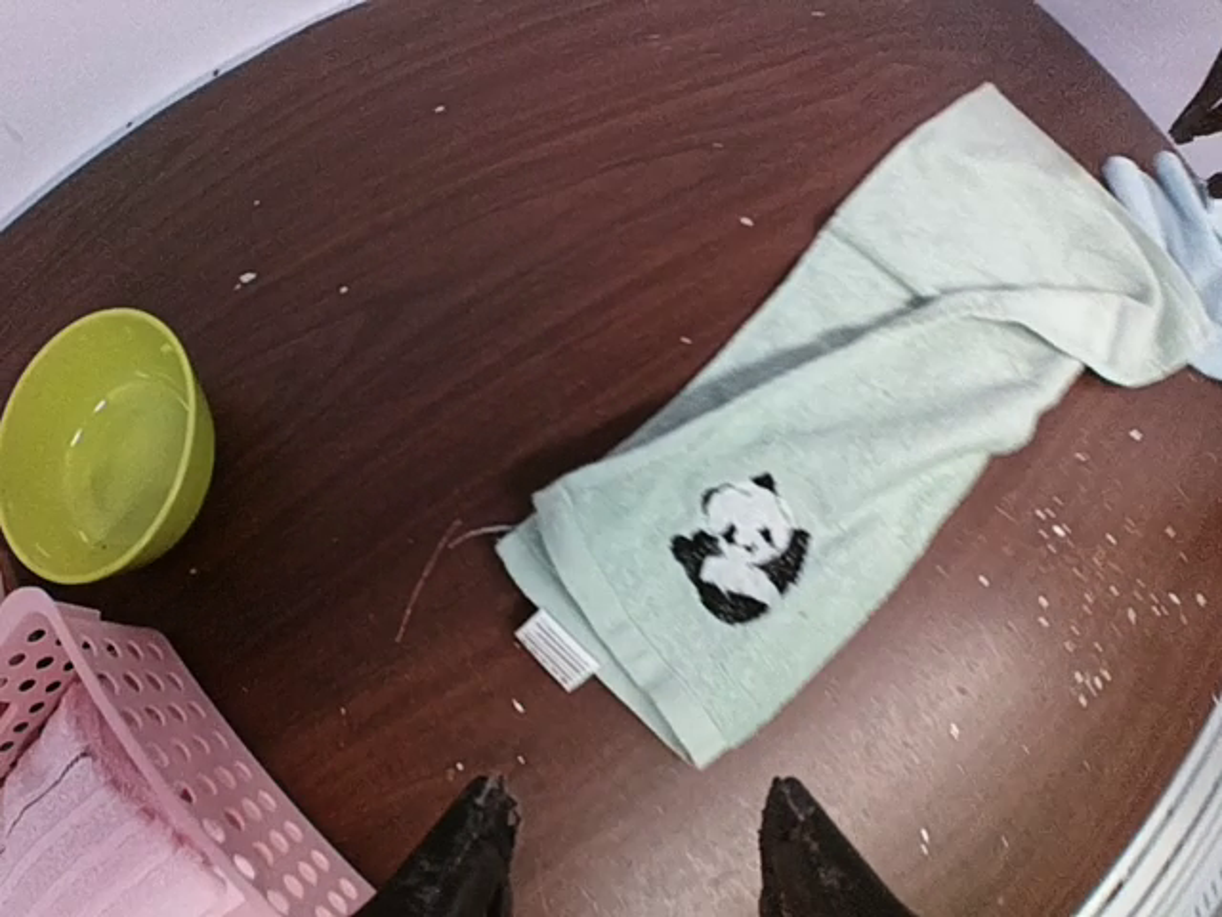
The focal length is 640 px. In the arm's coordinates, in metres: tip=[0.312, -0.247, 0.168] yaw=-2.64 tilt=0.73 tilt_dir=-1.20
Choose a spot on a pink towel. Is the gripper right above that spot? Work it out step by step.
Pink towel: pixel (128, 870)
Where the gripper would land: (585, 728)
Gap right in the image ≈ -0.164 m
Gap up in the image ≈ -0.064 m
Image right, in the arm's axes = (cos(yaw), sin(yaw)) = (cos(-2.64), sin(-2.64)) = (-0.877, -0.481)
Image up, in the arm's axes = (-sin(yaw), cos(yaw)) = (0.481, -0.877)
Move = gap right × image right + gap up × image up = -0.164 × (-0.877, -0.481) + (-0.064) × (0.481, -0.877) = (0.113, 0.135) m
Goal = tip + move = (0.312, -0.247) + (0.113, 0.135) = (0.425, -0.112) m
Distance to move = √(0.113² + 0.135²) = 0.176 m
Lined up (within 0.02 m)? 0.176 ≥ 0.02, so no
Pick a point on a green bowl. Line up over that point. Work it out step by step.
Green bowl: pixel (107, 440)
Where the gripper would land: (585, 728)
Gap right in the image ≈ -0.226 m
Gap up in the image ≈ 0.104 m
Image right, in the arm's axes = (cos(yaw), sin(yaw)) = (cos(-2.64), sin(-2.64)) = (-0.877, -0.481)
Image up, in the arm's axes = (-sin(yaw), cos(yaw)) = (0.481, -0.877)
Move = gap right × image right + gap up × image up = -0.226 × (-0.877, -0.481) + 0.104 × (0.481, -0.877) = (0.248, 0.017) m
Goal = tip + move = (0.312, -0.247) + (0.248, 0.017) = (0.560, -0.230) m
Distance to move = √(0.248² + 0.017²) = 0.249 m
Lined up before moving (within 0.02 m)? 0.249 ≥ 0.02, so no
